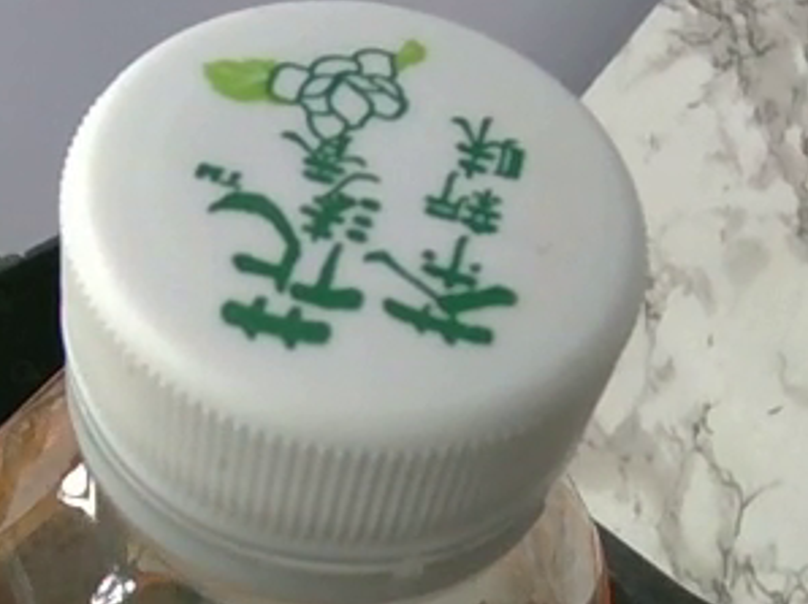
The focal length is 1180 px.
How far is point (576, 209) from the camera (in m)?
0.077
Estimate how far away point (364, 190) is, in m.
0.077
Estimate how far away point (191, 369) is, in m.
0.069
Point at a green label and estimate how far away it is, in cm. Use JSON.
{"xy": [313, 264], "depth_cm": 7.3}
